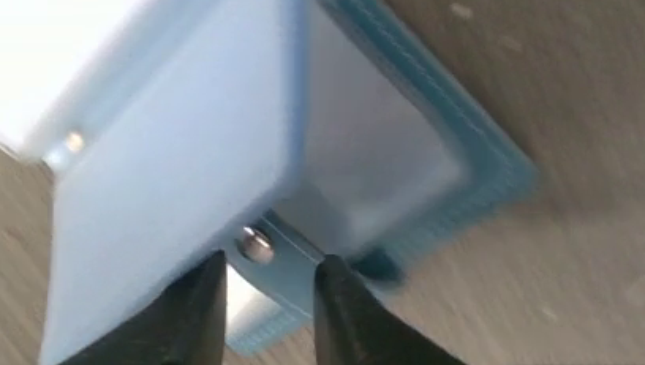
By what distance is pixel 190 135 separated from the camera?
141mm

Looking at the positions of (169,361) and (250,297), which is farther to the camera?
(250,297)

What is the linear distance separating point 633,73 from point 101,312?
115 millimetres

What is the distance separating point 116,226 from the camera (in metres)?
0.15

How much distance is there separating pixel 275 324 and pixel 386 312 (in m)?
0.10

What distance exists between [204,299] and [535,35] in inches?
3.22

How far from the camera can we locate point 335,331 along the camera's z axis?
3.92 inches

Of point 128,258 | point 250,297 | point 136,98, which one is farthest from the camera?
point 250,297

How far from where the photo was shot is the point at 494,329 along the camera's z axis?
179 millimetres

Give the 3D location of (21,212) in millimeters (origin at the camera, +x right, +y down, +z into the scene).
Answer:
(-94, 9, 208)

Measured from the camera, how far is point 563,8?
0.13m

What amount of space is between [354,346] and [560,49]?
7.9 cm

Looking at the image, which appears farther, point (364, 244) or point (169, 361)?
point (364, 244)

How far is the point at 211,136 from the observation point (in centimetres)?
13.5

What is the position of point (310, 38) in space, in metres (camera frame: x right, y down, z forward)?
(-0.003, -0.029, 0.140)

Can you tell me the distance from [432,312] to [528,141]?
5.4 cm

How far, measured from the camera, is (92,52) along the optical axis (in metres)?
0.16

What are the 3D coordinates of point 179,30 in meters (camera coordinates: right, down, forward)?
(-0.032, -0.034, 0.150)

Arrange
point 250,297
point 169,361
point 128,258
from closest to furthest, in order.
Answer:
point 169,361 → point 128,258 → point 250,297

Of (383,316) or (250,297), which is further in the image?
(250,297)

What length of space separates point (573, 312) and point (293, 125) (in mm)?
90

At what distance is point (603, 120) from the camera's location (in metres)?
0.14

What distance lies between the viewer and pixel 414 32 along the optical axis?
144 mm
